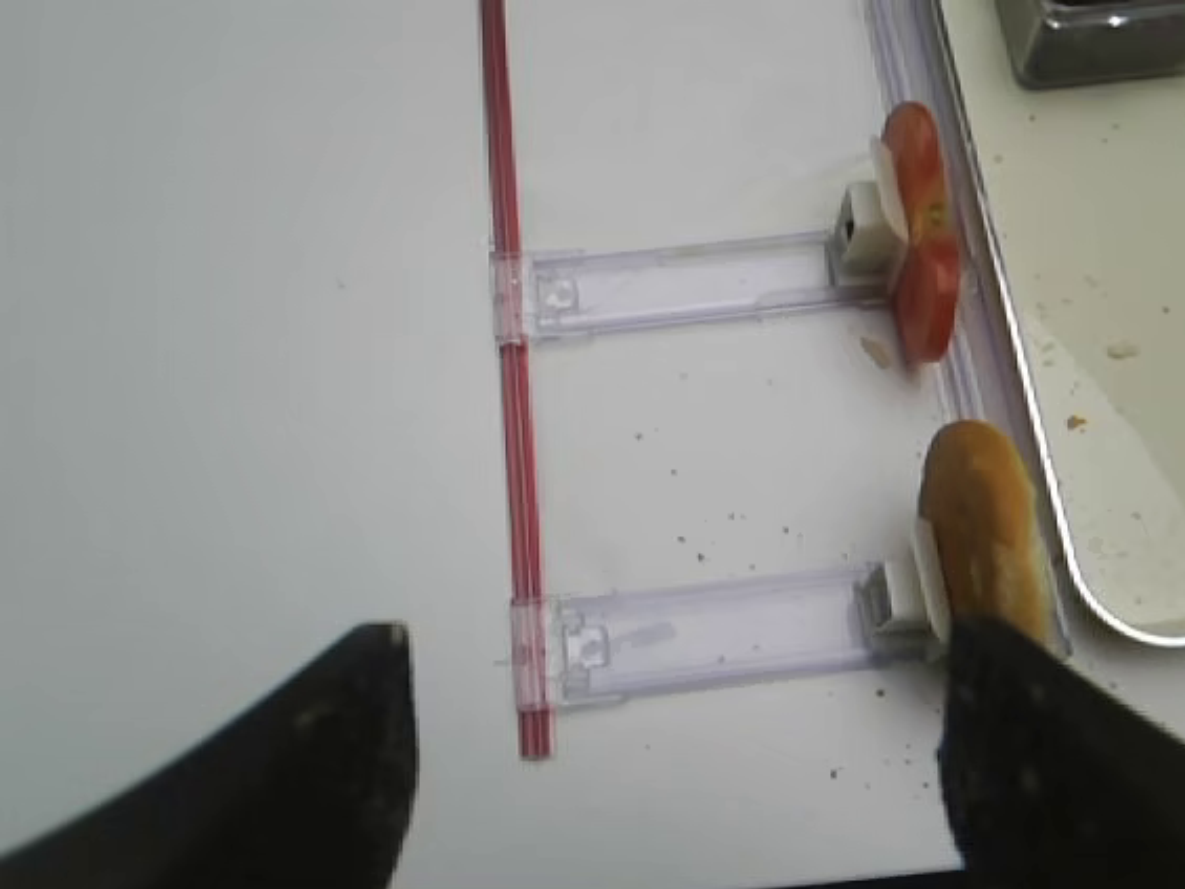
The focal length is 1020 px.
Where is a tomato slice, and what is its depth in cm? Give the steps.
Position in the image: (925, 294)
Opposite edges: (918, 103), (928, 360)
Size in the image = √((928 − 918)² + (360 − 103)²) = 257 px
Real size ≈ 8.9 cm
Depth = focal length × real size / size in the image = 1020 × 8.9 / 257 = 35.3 cm
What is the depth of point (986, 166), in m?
0.42
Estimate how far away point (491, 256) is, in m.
0.41
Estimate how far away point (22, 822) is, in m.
0.34
